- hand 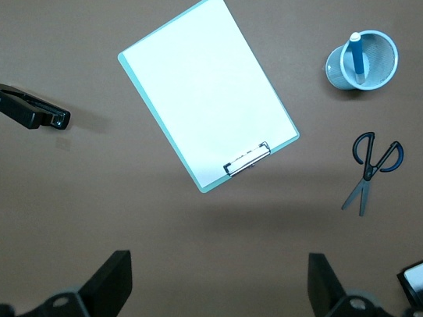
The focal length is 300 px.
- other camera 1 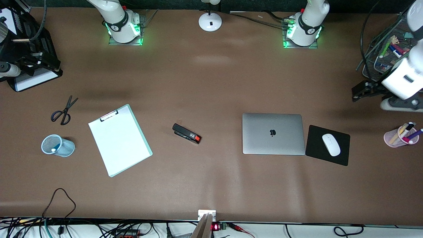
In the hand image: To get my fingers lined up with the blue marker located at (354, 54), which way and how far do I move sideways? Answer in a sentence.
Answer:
Measured sideways from the fingers, the position of the blue marker located at (354, 54) is 0.191 metres right.
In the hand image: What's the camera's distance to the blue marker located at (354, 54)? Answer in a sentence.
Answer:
The estimated depth of the blue marker located at (354, 54) from the camera is 0.474 metres.
